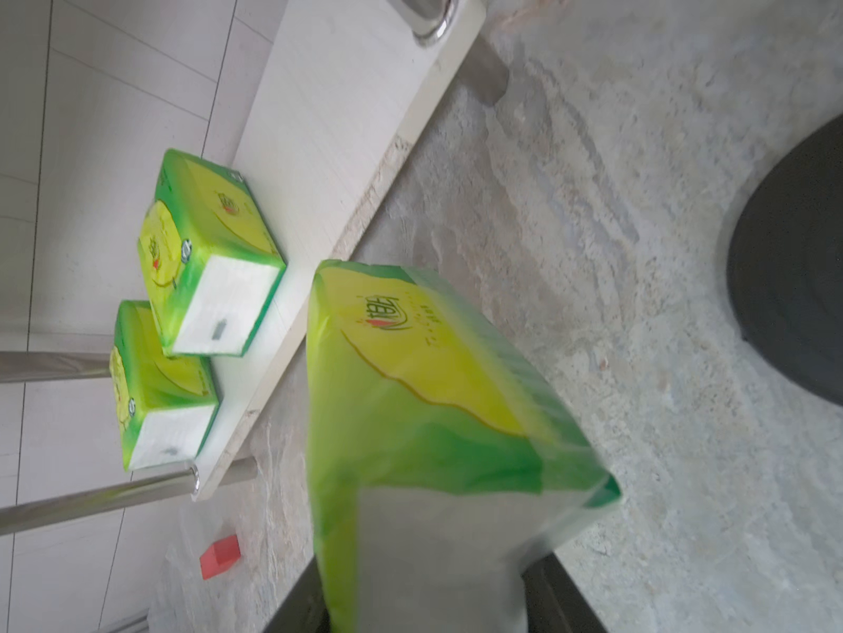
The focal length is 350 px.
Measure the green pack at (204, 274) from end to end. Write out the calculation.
Real size ≈ 15.8 cm
Edges: (181, 354), (236, 172)
Size in the image = √((236 − 181)² + (354 − 172)²) = 190 px
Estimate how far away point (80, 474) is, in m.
0.532
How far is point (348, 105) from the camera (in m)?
0.235
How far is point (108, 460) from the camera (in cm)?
54.8
